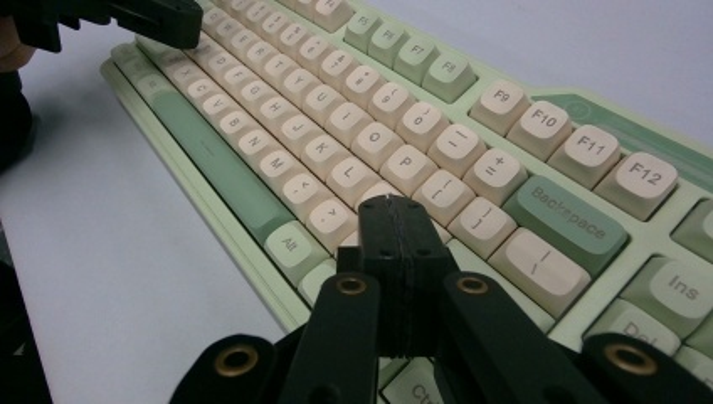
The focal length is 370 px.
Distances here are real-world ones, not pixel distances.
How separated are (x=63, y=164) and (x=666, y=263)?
1.011 feet

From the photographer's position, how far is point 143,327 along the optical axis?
16.5cm

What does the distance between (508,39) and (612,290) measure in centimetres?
16.4

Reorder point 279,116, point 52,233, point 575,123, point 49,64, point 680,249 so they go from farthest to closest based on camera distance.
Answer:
point 49,64 → point 52,233 → point 279,116 → point 575,123 → point 680,249

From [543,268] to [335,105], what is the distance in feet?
0.367

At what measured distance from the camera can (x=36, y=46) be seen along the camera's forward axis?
19.6 centimetres

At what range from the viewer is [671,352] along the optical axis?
10.0 cm

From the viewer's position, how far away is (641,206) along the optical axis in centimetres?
11.9

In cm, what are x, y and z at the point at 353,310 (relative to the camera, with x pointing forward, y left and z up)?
(6.2, 0.0, -1.8)

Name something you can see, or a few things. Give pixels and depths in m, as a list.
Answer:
- keyboard [353, 110]: 0.167 m

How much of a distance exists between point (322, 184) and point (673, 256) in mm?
124

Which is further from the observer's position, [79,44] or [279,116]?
[79,44]

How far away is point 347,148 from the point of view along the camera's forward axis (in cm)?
16.5

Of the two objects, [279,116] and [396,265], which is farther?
[279,116]

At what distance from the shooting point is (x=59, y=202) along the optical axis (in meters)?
0.215

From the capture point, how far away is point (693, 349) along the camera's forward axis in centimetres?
10.2

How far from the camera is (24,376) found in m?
0.264

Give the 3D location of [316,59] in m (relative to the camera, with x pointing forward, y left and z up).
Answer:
(0.188, 0.020, 0.073)
